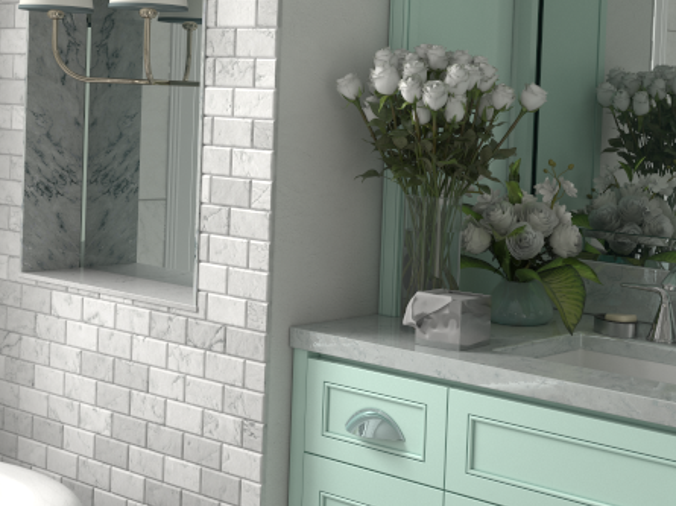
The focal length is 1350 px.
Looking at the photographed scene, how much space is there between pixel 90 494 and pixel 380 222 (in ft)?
3.31

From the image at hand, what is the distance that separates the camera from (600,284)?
10.8 ft

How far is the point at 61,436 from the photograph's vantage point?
355 cm

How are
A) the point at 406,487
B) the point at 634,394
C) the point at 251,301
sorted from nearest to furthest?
the point at 634,394, the point at 406,487, the point at 251,301

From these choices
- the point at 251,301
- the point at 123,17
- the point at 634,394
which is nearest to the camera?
the point at 634,394

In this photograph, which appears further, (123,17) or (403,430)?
(123,17)

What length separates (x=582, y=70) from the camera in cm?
331

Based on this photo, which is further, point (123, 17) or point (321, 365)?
point (123, 17)

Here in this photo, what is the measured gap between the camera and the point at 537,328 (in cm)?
311

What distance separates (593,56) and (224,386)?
120 cm

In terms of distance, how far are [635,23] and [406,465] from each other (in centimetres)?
121

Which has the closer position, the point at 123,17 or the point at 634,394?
the point at 634,394

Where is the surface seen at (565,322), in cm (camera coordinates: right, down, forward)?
(51, 16, 298)

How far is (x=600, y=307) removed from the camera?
3.31m

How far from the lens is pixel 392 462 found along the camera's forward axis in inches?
113

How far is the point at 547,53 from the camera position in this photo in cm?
338

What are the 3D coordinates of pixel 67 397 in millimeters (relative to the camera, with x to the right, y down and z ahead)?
(-680, 361, 3521)

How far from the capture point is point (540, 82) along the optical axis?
3.40 metres

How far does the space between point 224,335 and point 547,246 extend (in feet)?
2.59

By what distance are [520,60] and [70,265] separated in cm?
134

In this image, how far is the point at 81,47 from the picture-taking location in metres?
3.68

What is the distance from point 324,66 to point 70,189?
3.25 ft

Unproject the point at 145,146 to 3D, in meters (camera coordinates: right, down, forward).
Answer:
(-0.50, -0.28, 3.55)
